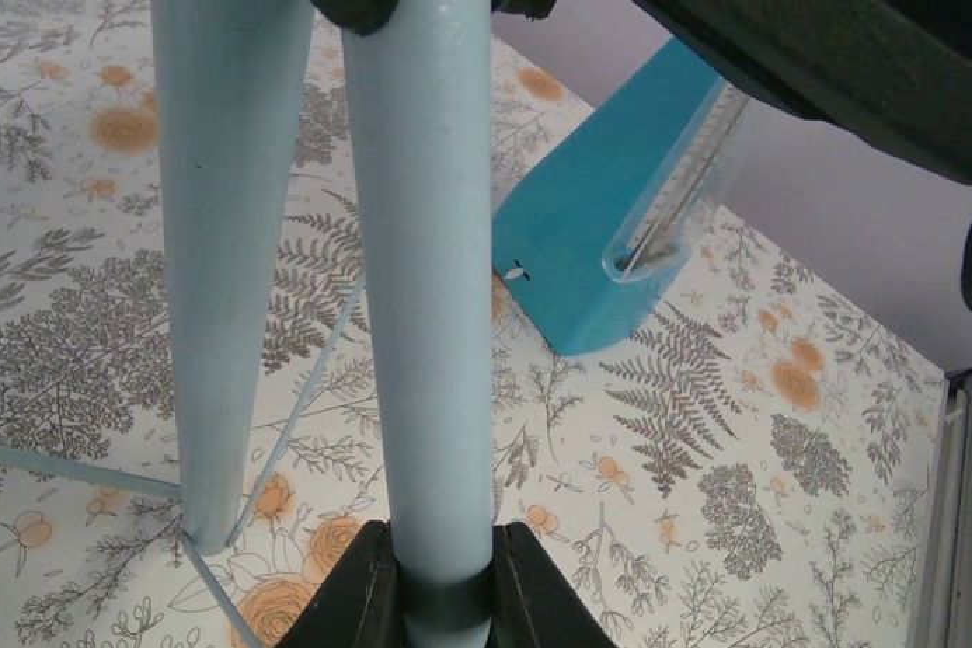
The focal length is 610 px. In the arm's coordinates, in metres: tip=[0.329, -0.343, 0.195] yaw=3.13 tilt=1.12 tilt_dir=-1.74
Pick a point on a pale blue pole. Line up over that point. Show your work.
Pale blue pole: pixel (229, 42)
Going straight down, the gripper lands at: (447, 554)
Error right in the picture ≈ -0.046 m
Error up in the picture ≈ 0.049 m
Picture right, in the arm's axes = (cos(yaw), sin(yaw)) = (cos(3.13), sin(3.13)) = (-1.000, 0.012)
Picture up, in the arm's axes = (-sin(yaw), cos(yaw)) = (-0.012, -1.000)
Move = error right × picture right + error up × picture up = -0.046 × (-1.000, 0.012) + 0.049 × (-0.012, -1.000) = (0.045, -0.050) m
Target = tip + move = (0.329, -0.343) + (0.045, -0.050) = (0.374, -0.393) m
Distance to move = √(0.045² + (-0.050)²) = 0.067 m
Lined up before moving (within 0.02 m)? 0.067 ≥ 0.02, so no
